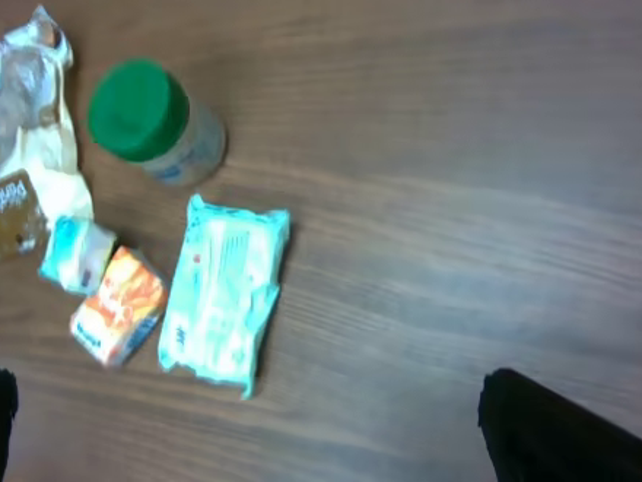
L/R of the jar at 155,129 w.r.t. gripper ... Left.
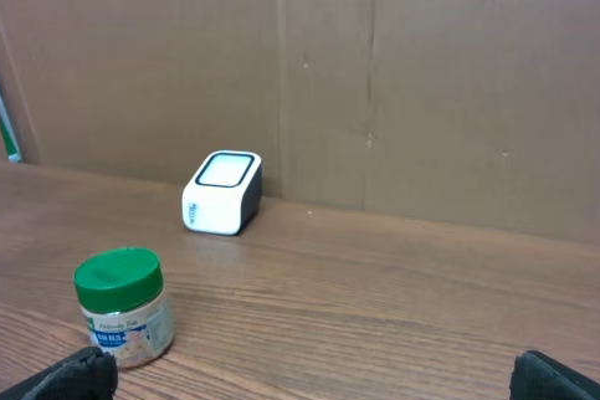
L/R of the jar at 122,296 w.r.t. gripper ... Left.
